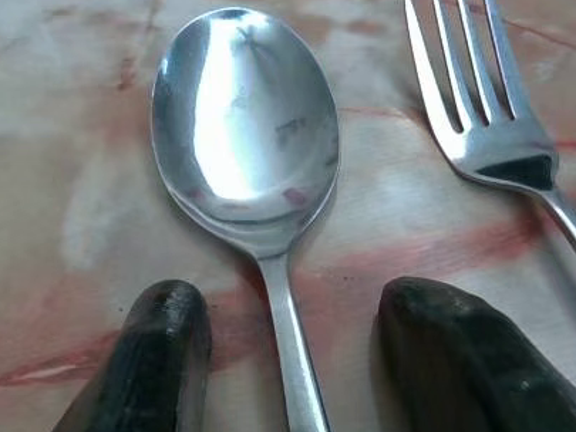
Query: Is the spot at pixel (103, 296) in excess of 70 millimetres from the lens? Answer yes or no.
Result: Yes.
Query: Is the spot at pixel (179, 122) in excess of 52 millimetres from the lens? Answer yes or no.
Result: Yes.
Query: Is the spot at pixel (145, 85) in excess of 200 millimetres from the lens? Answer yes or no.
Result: No.
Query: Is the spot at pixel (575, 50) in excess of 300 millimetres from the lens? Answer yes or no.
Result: No.
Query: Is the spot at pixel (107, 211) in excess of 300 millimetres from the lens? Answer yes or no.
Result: No.
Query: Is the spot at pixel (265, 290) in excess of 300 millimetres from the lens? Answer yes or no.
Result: No.
